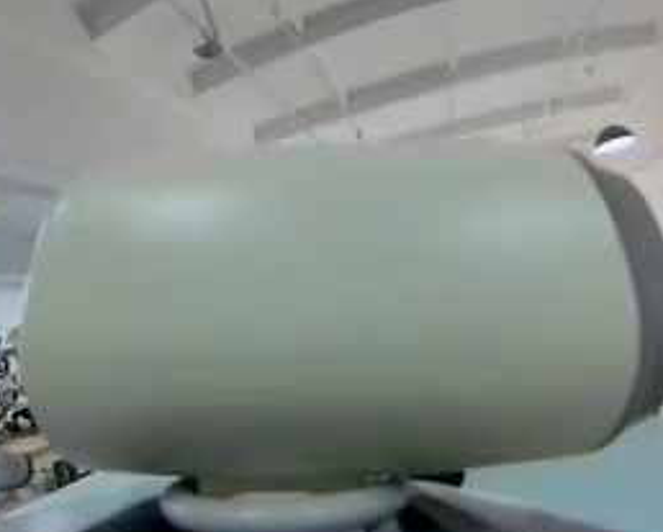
am i right that the spot at pixel (129, 314) is further from camera than the spot at pixel (21, 60)
Return a boolean.
false
Depth of the spot at pixel (571, 26) from the viewer?
4.0 metres
Which one's further back, the spot at pixel (584, 296) or the spot at pixel (623, 142)?
the spot at pixel (623, 142)
